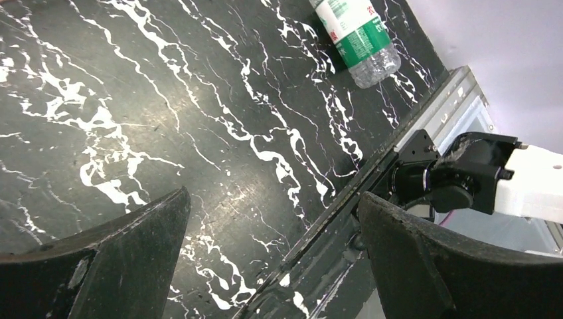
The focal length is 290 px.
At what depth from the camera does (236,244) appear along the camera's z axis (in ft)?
1.036

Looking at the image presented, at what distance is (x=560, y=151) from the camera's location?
1.712 ft

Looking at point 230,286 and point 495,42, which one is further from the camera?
point 495,42

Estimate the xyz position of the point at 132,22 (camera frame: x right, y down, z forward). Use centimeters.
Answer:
(-14.6, -14.1, 28.8)

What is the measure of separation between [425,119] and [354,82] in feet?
0.518

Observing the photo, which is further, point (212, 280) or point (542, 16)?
point (542, 16)

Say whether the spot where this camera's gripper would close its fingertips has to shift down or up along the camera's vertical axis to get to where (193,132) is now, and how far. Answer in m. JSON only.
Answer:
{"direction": "up", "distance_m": 0.050}

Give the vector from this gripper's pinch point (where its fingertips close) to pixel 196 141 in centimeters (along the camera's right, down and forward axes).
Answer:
(-8.4, -4.0, 15.7)

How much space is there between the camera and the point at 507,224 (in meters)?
0.562

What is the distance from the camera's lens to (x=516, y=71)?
0.490 meters

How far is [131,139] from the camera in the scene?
279mm

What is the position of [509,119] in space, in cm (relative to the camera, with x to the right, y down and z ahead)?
(45.0, -8.2, 54.7)

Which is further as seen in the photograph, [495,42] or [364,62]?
[495,42]

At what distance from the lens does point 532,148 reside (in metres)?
0.300

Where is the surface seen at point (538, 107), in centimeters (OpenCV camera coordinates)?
(46.6, -9.7, 50.3)

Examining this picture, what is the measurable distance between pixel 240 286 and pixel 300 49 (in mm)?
300

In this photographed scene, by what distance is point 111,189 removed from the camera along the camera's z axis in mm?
267

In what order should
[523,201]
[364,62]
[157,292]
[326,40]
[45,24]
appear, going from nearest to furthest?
[157,292] → [45,24] → [523,201] → [364,62] → [326,40]

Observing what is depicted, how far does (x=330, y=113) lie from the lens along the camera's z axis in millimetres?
390

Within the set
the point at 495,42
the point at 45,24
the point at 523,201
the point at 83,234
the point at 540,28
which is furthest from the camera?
the point at 495,42

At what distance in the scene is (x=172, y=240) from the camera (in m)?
0.128

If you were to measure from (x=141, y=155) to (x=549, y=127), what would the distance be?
66.6 centimetres

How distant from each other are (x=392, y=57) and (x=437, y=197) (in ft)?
0.613

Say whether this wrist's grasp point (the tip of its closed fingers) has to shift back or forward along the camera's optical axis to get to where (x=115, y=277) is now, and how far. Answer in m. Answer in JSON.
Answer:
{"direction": "back", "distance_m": 0.065}

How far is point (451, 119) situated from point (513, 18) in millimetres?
172

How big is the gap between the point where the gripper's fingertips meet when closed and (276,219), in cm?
19.7

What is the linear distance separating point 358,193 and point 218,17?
28.8 cm
